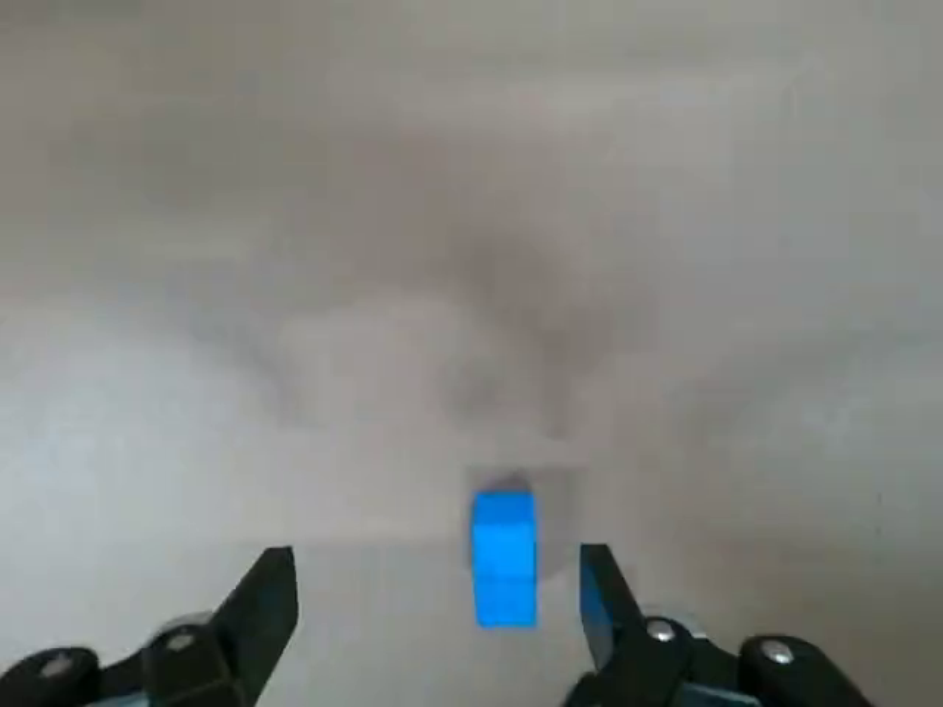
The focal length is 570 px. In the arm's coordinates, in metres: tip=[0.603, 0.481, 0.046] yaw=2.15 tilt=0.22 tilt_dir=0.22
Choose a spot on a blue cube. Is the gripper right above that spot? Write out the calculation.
Blue cube: pixel (506, 558)
Where the gripper would land: (456, 485)
Gap right in the image ≈ 0.017 m
Gap up in the image ≈ -0.010 m
Image right, in the arm's axes = (cos(yaw), sin(yaw)) = (cos(2.15), sin(2.15)) = (-0.547, 0.837)
Image up, in the arm's axes = (-sin(yaw), cos(yaw)) = (-0.837, -0.547)
Move = gap right × image right + gap up × image up = 0.017 × (-0.547, 0.837) + (-0.010) × (-0.837, -0.547) = (-0.001, 0.020) m
Target = tip + move = (0.603, 0.481) + (-0.001, 0.020) = (0.602, 0.501) m
Distance to move = √((-0.001)² + 0.020²) = 0.02002 m
Lined up (within 0.02 m)? 0.02002 ≥ 0.02, so no
